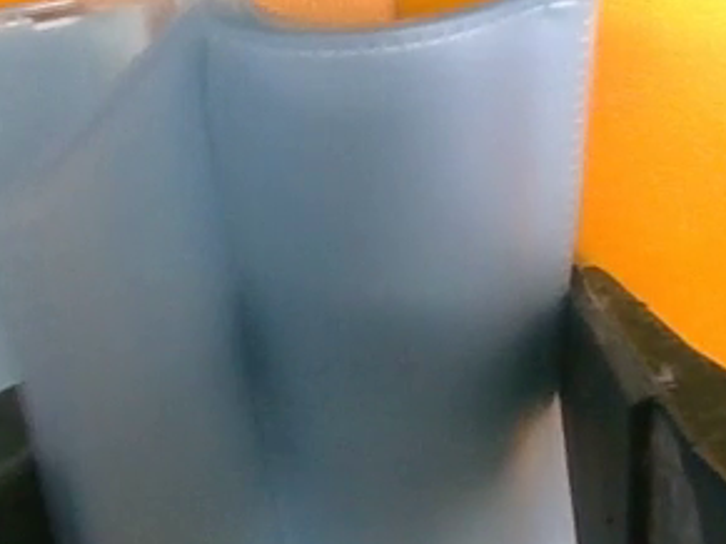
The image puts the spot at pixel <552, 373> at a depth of 141 millimetres.
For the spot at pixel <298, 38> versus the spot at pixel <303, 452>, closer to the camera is the spot at pixel <298, 38>.
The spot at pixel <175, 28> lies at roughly 124 millimetres from the camera.
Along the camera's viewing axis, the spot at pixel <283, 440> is 141 millimetres out.
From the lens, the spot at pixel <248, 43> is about 116 millimetres away.
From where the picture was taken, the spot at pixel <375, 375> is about 131 millimetres away.
